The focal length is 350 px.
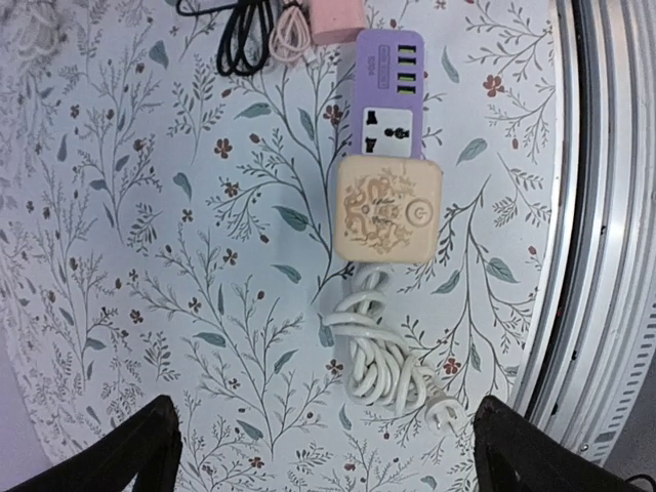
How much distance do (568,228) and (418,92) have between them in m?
0.180

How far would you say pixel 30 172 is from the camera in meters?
0.323

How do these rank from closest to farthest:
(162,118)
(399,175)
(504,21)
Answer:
(399,175) < (504,21) < (162,118)

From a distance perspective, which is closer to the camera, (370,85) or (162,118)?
(370,85)

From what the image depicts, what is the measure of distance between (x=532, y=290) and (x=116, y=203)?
395 mm

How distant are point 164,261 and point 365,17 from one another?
273 millimetres

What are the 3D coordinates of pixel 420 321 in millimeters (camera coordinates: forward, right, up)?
(278, 79, -67)

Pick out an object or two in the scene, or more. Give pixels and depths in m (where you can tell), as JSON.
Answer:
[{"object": "coiled white cord", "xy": [379, 359]}, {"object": "purple power strip", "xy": [390, 62], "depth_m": 0.220}, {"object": "beige cube plug", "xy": [388, 208], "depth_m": 0.177}]

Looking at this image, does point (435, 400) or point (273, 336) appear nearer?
point (435, 400)

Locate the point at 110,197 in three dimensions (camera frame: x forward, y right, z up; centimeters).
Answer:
(30.6, -21.7, 4.4)

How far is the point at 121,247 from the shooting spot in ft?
1.028

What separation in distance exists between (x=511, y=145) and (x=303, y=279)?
0.202 meters

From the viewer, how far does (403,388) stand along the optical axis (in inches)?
9.55

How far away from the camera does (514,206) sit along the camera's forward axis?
25.1 cm

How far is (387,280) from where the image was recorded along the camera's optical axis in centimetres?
27.5

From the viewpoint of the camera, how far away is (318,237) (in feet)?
0.917

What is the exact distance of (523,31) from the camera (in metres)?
0.224

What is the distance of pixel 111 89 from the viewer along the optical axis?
288 mm
